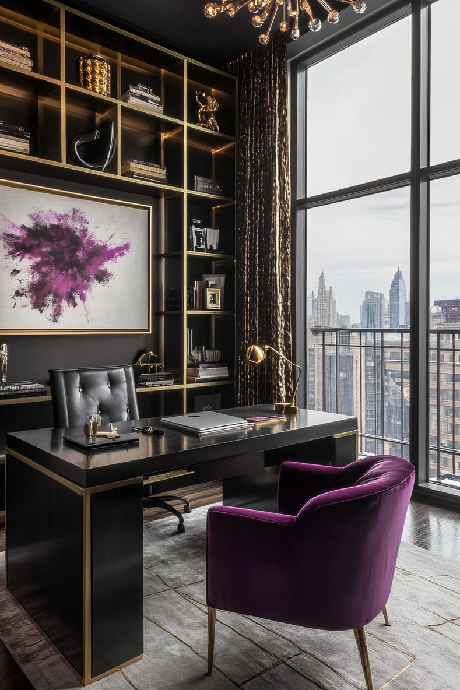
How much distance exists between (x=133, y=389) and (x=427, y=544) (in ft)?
5.73

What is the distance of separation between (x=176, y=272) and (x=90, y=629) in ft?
9.66

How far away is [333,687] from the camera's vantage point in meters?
1.65

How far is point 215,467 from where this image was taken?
2002 millimetres

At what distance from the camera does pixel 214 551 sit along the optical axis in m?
1.66

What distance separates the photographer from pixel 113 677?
1.69 meters

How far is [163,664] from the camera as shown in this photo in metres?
1.76

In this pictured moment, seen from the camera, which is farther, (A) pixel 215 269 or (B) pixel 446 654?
(A) pixel 215 269

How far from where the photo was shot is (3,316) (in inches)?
125

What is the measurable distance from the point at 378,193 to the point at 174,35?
1.98m

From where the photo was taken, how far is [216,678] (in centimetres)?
169

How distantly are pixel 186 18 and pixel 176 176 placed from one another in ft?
3.65

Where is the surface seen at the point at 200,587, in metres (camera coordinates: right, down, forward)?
(-0.13, 1.04, 2.29)

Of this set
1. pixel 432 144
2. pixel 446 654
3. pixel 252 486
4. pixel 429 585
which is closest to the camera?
pixel 446 654

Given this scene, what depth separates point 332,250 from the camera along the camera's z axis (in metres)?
4.03

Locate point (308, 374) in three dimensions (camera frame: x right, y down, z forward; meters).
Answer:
(0.64, 0.24, 4.28)

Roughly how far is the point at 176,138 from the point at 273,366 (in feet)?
6.43

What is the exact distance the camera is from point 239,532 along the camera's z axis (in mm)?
1598

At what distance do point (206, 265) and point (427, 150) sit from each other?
1.95 metres

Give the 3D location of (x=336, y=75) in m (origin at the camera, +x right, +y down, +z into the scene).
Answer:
(0.83, -2.10, 3.89)

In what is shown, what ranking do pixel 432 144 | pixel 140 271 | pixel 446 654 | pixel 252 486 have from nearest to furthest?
1. pixel 446 654
2. pixel 252 486
3. pixel 432 144
4. pixel 140 271

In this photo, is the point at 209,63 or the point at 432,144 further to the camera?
the point at 209,63

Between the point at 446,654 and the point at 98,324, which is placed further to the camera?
the point at 98,324
